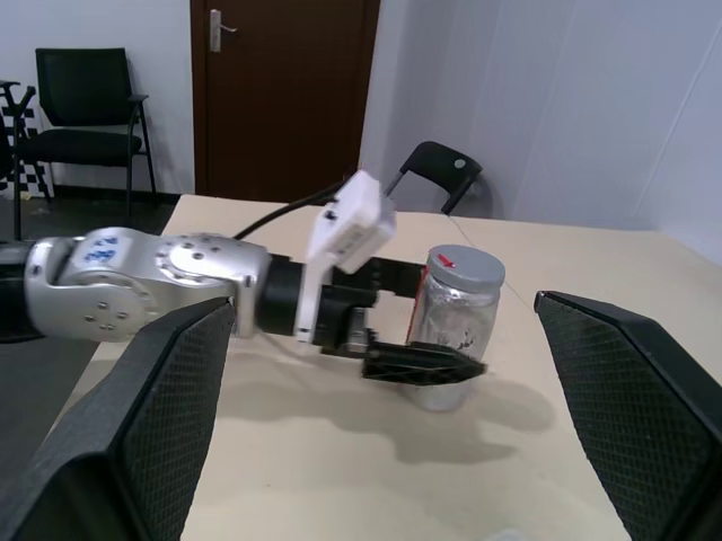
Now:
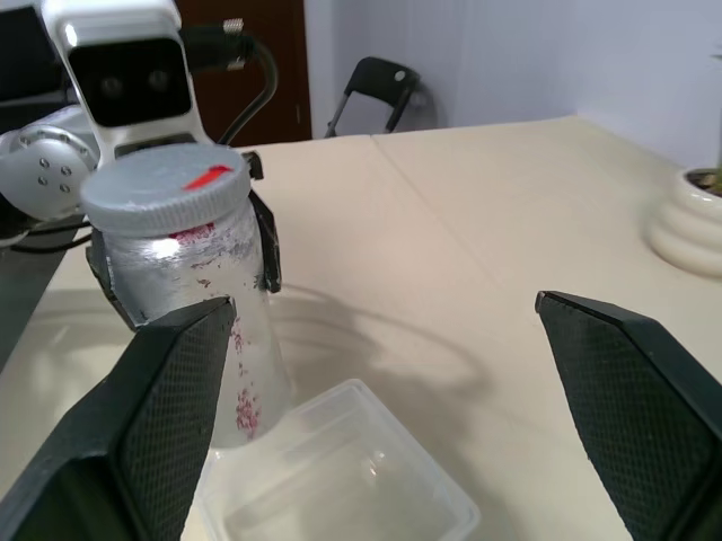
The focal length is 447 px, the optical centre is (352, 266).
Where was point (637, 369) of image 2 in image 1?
on the gripper
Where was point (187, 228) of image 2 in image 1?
moved
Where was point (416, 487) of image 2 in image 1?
out of view
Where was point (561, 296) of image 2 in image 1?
on the gripper
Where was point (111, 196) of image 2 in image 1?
moved
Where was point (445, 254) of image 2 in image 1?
[543, 364]
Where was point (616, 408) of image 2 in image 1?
on the gripper
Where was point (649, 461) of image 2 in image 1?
on the gripper
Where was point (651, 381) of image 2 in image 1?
on the gripper
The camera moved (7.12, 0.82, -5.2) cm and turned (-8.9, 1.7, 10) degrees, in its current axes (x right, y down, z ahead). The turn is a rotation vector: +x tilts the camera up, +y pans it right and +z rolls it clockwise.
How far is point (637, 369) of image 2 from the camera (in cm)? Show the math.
In image 1: it moves with the camera, so can't triangulate
Estimated depth: about 6.8 cm
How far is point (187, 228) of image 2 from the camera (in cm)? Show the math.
In image 1: it moved, so can't triangulate
Estimated depth: about 12.9 cm
